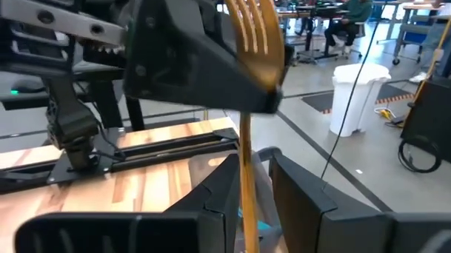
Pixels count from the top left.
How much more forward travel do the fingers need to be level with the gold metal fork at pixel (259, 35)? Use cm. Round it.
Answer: Approx. 1 cm.
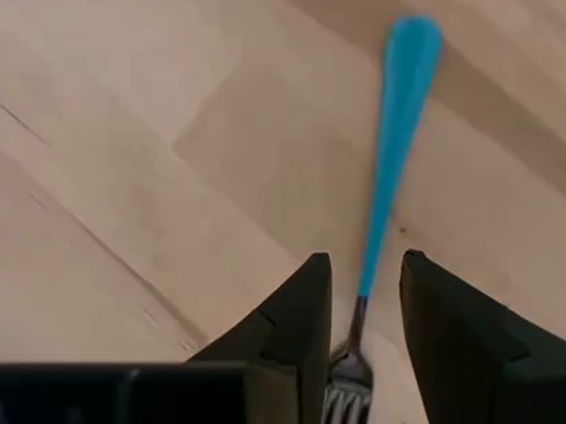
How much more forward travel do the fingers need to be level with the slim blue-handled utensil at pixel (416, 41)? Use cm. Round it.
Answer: Approx. 6 cm.
